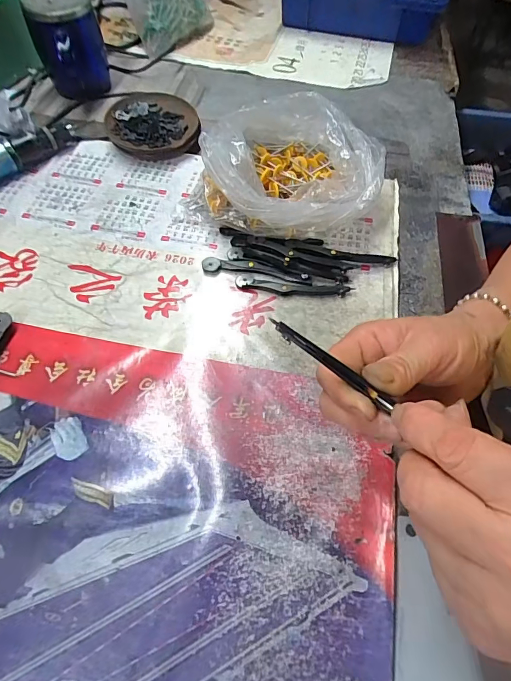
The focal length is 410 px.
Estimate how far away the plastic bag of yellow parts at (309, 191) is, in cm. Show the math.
Endpoints: (202, 162), (385, 162)
Actual size ≈ 20.1 cm
Size in pixels = 385 - 202 = 183 px
Depth = focal length * actual size / size in pixels = 410 * 20.1 / 183 = 45.0 cm
